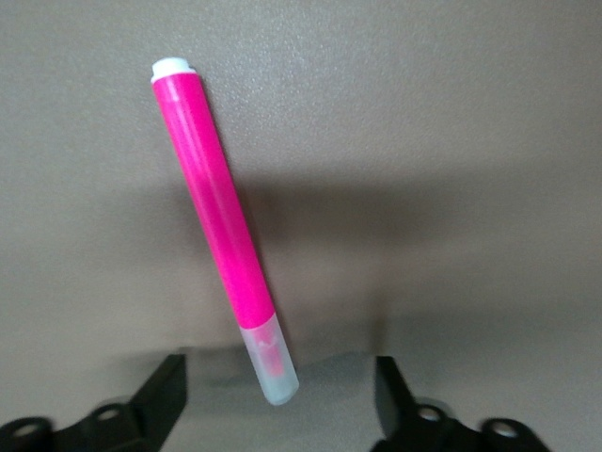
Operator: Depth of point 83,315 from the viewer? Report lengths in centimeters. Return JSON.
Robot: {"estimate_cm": 14.6}
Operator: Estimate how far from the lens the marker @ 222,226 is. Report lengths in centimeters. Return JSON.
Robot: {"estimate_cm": 12.9}
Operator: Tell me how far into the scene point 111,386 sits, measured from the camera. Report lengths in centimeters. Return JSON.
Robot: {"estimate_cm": 15.4}
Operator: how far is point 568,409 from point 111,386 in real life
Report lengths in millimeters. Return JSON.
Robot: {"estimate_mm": 201}
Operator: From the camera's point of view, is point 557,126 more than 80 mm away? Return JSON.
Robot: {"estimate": true}
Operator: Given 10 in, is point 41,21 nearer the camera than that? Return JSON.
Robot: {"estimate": true}
